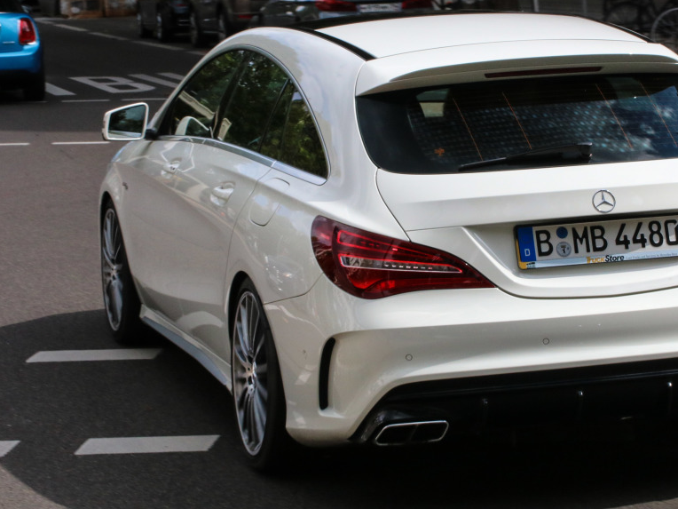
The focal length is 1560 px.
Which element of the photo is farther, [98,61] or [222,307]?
[98,61]

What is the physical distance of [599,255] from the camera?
15.0 feet

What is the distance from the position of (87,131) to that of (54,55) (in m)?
13.0

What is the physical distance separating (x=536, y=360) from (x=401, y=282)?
45 cm

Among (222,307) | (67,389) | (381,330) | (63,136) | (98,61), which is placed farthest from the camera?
(98,61)

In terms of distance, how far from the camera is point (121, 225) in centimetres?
705

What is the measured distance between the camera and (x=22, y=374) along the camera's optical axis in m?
6.92

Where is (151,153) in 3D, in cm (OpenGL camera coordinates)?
(-79, 43, -667)

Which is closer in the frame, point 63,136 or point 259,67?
point 259,67

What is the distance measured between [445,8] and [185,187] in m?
23.4

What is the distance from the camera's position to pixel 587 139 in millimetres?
4746

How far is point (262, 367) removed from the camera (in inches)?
202

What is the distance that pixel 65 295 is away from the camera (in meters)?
8.58

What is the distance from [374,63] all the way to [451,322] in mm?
964

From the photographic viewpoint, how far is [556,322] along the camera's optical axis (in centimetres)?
447

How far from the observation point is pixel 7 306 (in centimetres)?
834

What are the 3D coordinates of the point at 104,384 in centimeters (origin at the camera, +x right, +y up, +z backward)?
(-99, -55, -669)

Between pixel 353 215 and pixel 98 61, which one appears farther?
pixel 98 61

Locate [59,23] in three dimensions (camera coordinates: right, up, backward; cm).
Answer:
(-764, 631, -4316)

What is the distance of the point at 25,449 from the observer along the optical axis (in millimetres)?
5741

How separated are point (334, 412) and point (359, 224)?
1.86 feet

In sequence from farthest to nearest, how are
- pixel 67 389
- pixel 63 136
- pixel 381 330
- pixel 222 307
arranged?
pixel 63 136
pixel 67 389
pixel 222 307
pixel 381 330

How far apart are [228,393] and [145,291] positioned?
2.22 feet
